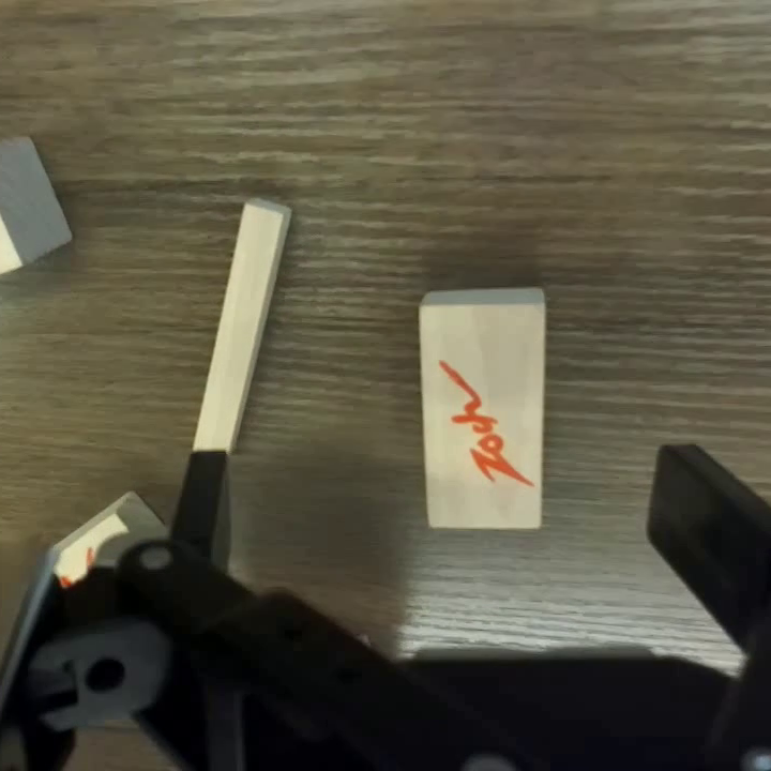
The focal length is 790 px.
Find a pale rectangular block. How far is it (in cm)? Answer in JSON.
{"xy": [479, 322], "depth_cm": 17.8}
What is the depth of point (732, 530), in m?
0.133
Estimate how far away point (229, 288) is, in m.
0.194
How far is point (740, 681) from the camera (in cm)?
8.2
